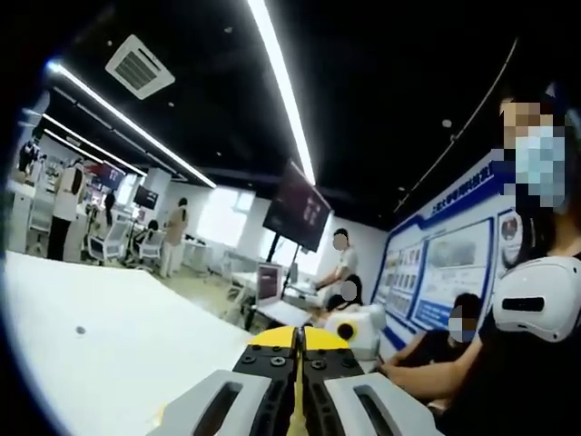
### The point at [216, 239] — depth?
Estimated at 491.2 centimeters.

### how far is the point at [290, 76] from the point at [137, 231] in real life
That's roughly 330.2 centimeters.

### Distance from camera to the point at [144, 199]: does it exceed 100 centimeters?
Yes.

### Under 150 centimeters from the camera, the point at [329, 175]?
No.

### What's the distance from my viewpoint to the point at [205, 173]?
The depth is 453.6 centimeters.

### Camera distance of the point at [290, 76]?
Looks like 122.5 centimeters.

